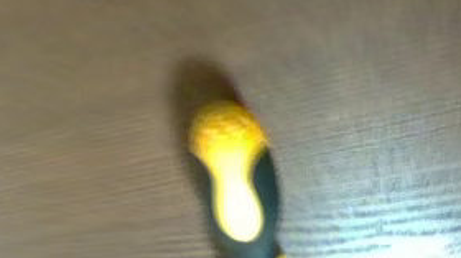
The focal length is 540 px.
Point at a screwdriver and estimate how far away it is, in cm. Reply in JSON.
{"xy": [226, 135], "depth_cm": 18.6}
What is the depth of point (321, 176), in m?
0.22
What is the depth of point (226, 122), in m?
0.19
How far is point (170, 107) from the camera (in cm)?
21.1
